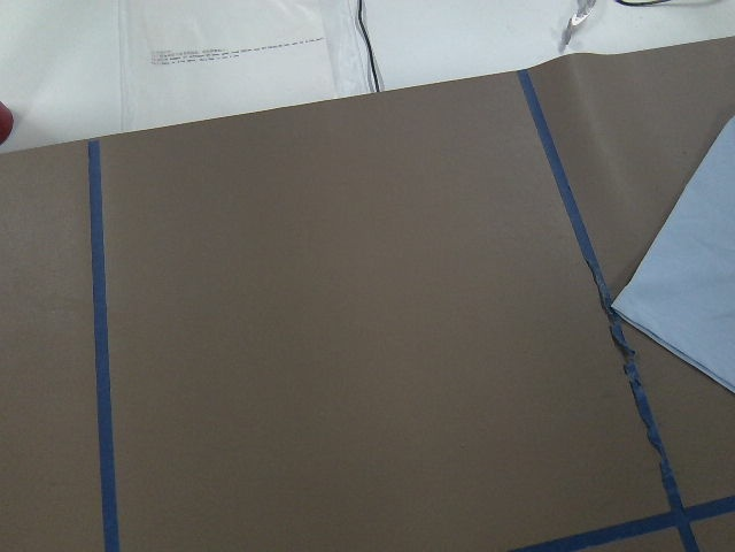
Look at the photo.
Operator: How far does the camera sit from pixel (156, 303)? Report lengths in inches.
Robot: 17.1
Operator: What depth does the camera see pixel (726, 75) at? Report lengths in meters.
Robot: 0.516
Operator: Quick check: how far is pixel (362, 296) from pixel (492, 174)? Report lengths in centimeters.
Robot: 16.2
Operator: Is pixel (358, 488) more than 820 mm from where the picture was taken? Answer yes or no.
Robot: no
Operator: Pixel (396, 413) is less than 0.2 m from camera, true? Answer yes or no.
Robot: no
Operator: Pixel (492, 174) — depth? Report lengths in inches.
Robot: 18.8
